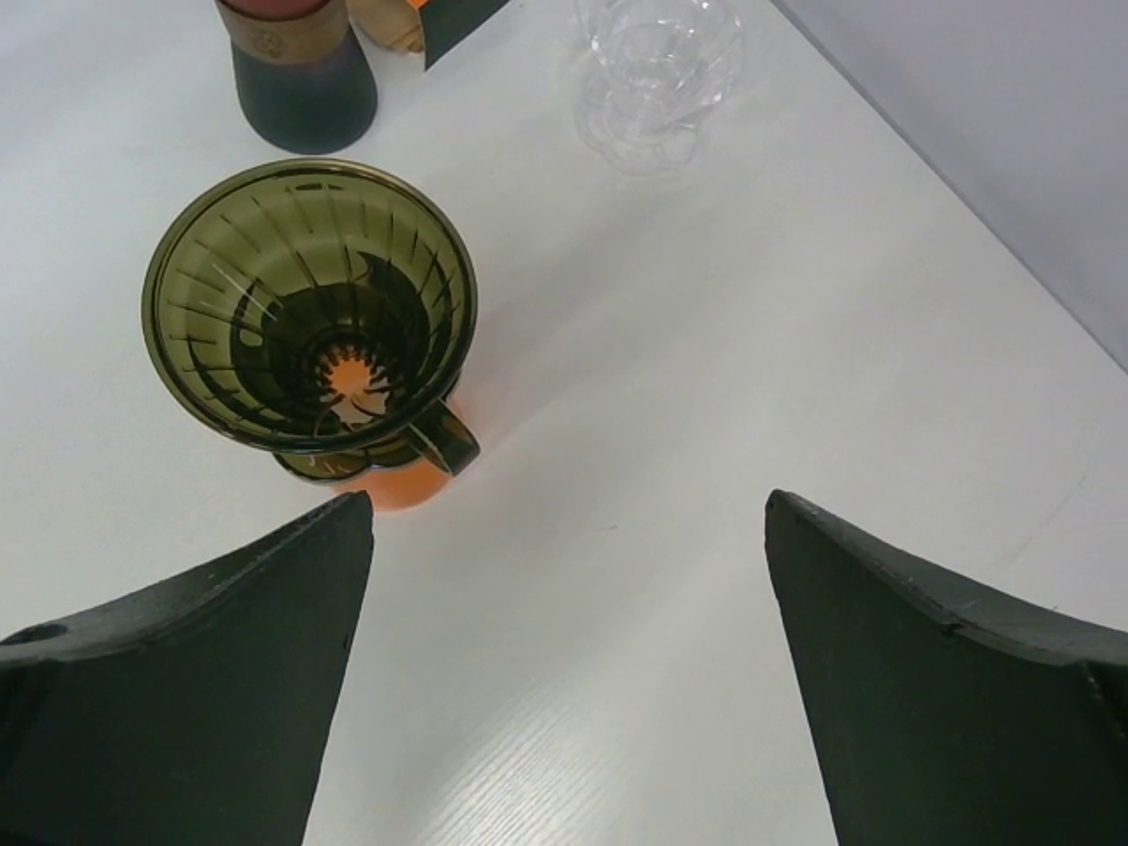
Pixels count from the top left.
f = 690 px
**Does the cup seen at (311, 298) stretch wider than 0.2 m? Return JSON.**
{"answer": false}

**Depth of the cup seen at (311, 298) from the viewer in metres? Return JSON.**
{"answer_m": 0.274}

